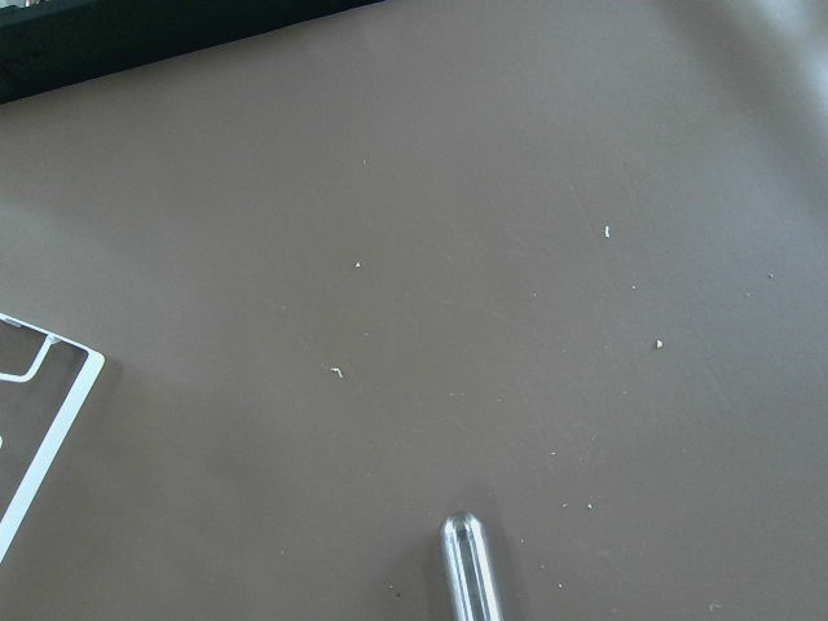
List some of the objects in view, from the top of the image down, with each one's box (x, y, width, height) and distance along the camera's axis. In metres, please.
- white plastic frame: [0, 313, 105, 250], 0.319 m
- silver metal rod: [441, 512, 62, 109], 0.287 m

